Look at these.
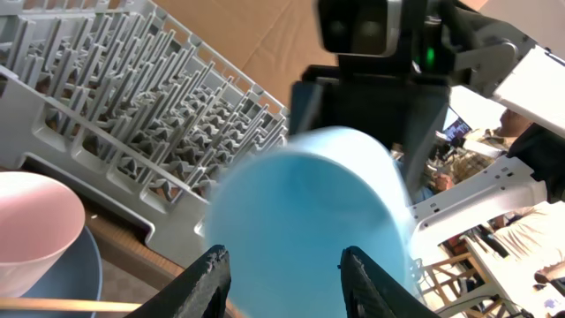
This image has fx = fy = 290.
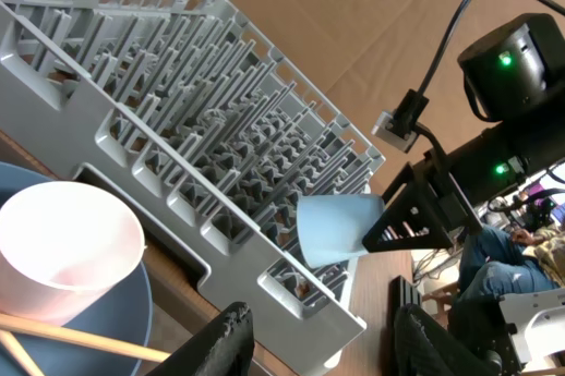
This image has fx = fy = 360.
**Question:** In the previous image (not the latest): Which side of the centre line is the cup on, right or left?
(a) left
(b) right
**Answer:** (a) left

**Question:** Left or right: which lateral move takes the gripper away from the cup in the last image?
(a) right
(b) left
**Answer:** (a) right

